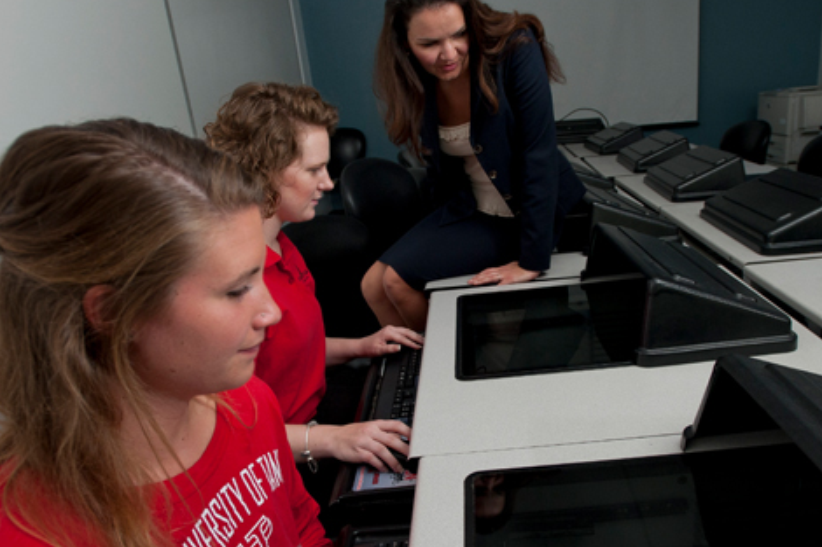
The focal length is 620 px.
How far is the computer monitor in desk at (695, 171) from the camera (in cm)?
235.7
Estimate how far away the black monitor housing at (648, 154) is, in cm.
308.8
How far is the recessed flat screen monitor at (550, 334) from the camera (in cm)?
129.3
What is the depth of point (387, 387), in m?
1.272
